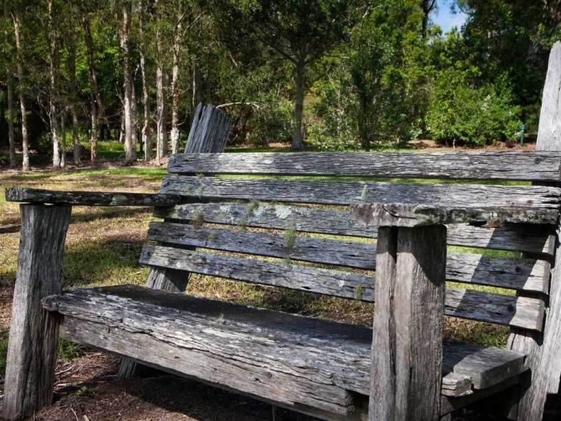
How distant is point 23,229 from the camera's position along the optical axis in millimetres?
3076

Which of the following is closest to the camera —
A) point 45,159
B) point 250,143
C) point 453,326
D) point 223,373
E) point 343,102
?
point 223,373

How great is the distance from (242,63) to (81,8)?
915 centimetres

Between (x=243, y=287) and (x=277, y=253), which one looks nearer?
(x=277, y=253)

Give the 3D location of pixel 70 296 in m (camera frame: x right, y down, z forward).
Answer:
(-1.02, 0.42, 3.11)

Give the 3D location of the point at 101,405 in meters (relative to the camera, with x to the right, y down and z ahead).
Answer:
(-0.93, 1.01, 3.32)

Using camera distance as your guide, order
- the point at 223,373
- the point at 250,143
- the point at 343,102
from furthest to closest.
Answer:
the point at 250,143, the point at 343,102, the point at 223,373

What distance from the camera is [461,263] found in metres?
2.54

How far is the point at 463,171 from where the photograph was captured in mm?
2658

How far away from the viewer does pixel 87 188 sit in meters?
13.9

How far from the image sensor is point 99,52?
32438 mm

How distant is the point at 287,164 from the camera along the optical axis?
328cm

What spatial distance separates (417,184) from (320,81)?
30.0 meters

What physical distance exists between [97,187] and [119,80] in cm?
2531

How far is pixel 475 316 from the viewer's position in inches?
97.7

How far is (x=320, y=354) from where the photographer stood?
7.22ft

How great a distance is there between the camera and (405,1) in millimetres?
39875

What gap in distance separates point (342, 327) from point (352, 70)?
18810 mm

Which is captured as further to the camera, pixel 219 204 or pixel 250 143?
pixel 250 143

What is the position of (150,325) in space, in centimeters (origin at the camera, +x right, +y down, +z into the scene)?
(-54, 48, 265)

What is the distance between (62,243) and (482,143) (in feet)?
90.5

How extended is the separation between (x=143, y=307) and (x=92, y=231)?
563cm

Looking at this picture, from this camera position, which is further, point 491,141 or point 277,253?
point 491,141
